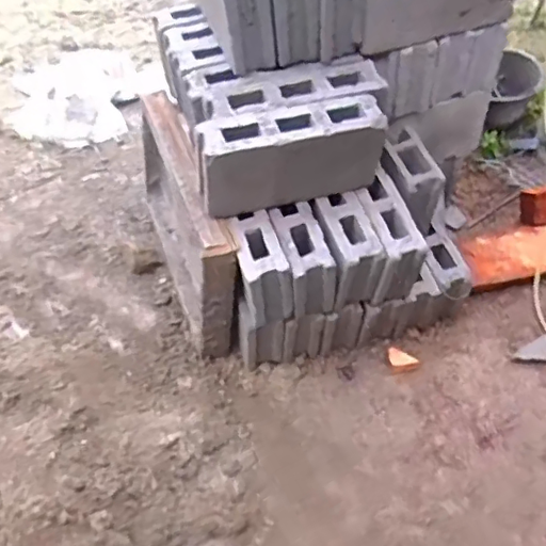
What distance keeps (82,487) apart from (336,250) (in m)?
0.73

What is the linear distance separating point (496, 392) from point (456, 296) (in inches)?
10.80

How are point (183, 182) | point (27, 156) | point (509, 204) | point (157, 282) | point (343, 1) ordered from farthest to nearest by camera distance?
point (27, 156), point (509, 204), point (157, 282), point (183, 182), point (343, 1)

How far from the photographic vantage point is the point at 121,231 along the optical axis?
6.097ft

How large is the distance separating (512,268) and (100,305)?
3.852ft

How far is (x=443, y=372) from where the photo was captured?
5.264ft

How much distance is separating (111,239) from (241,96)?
0.72 m

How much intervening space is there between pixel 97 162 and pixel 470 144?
1.25 m

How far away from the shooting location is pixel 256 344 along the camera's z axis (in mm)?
1478

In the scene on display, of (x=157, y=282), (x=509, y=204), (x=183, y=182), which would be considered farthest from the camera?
(x=509, y=204)

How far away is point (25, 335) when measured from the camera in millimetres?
1585

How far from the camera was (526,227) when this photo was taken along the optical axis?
1836mm

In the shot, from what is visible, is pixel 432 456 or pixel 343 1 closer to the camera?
pixel 343 1

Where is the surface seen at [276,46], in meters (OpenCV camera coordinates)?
(0.008, -0.491, 1.305)

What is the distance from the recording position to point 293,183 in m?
1.38

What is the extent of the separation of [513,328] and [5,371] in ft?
4.29

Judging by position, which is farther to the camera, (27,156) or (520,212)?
(27,156)

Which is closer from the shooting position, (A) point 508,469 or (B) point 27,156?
(A) point 508,469

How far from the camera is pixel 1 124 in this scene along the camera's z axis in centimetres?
229.5

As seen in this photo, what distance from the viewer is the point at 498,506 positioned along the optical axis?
4.653 ft

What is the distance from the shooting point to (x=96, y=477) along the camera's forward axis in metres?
1.29

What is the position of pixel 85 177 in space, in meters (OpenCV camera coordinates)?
(-0.632, -0.322, 2.043)

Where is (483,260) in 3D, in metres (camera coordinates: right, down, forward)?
(0.609, -0.036, 1.750)
